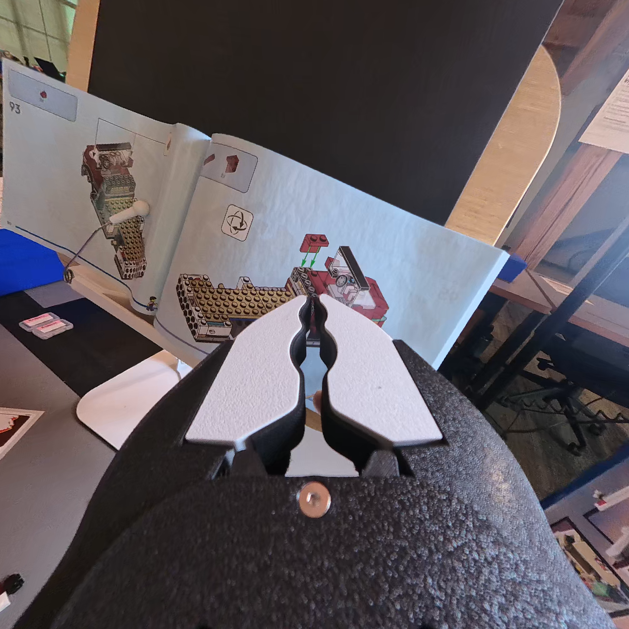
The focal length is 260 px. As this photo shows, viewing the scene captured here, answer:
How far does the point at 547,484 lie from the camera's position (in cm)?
127.5

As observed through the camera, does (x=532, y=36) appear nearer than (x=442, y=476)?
No

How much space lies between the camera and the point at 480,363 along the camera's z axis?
181.0cm

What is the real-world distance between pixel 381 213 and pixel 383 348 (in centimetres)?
7.7

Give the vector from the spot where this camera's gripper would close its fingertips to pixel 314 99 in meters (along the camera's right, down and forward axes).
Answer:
(0.000, -0.113, 0.005)

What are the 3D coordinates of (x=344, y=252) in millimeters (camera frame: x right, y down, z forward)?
(16, -33, 141)

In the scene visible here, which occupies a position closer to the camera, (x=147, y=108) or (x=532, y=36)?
(x=532, y=36)

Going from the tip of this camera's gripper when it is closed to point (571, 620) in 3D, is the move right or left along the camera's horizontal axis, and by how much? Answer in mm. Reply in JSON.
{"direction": "right", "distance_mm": 38}

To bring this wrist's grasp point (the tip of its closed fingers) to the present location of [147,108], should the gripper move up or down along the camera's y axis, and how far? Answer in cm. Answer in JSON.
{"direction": "up", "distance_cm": 13.8}

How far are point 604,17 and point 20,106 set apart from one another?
16.011 feet

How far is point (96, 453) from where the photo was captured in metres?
0.254

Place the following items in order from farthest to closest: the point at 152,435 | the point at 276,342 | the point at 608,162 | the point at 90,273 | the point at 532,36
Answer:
the point at 608,162
the point at 90,273
the point at 532,36
the point at 276,342
the point at 152,435

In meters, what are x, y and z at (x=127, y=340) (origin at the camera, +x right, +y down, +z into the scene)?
(-0.267, 0.037, 0.377)

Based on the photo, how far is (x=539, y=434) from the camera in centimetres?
155.4

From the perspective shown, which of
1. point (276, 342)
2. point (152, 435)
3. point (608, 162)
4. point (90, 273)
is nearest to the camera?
point (152, 435)

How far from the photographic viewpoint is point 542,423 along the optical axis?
64.80 inches

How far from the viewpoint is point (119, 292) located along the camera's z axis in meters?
0.206

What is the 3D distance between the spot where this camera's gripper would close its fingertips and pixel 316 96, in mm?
114

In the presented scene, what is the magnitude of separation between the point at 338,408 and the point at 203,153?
17.7 centimetres

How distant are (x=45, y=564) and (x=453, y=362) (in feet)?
6.212

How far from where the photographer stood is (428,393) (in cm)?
7.5

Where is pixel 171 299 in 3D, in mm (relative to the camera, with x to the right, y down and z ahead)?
(-92, -9, 169)

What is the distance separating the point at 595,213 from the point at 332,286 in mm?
4324

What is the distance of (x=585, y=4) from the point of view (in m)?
2.684

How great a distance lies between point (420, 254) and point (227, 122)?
146 mm

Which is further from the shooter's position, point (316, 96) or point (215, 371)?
point (316, 96)

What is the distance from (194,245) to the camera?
0.160 metres
